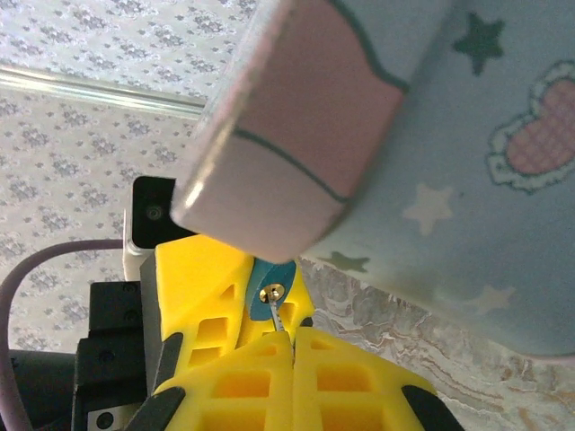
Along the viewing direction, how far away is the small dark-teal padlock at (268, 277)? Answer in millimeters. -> about 104 mm
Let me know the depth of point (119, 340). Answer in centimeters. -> about 15.0 cm
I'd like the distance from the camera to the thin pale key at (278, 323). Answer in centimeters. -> about 11.3 cm
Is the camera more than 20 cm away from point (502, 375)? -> no
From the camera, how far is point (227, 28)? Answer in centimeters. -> about 60.8 cm
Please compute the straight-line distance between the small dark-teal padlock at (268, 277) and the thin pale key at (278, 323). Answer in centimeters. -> about 1.9 cm
